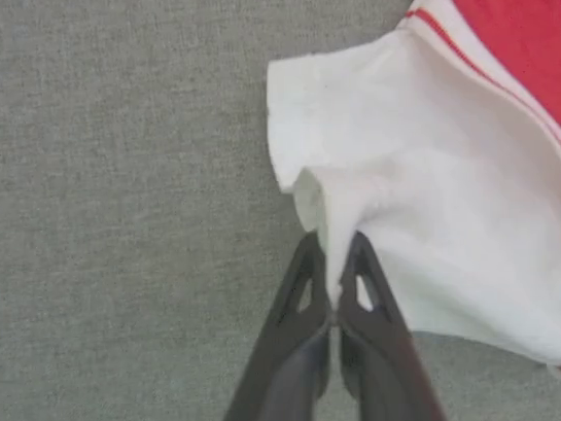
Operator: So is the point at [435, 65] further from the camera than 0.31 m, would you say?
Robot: No.
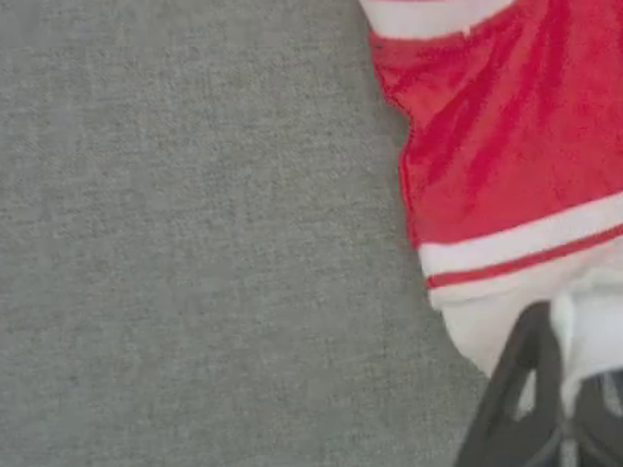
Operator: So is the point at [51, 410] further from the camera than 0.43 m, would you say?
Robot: No.
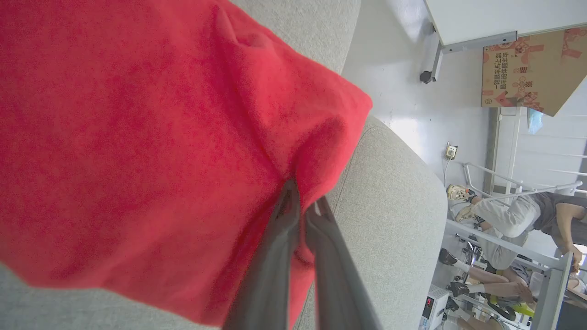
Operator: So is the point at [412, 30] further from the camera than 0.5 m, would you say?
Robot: Yes.
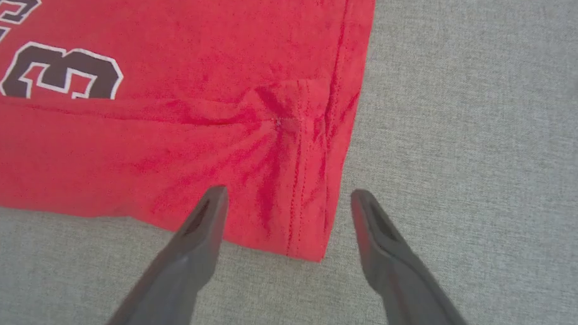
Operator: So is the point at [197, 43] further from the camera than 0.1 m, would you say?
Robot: Yes.
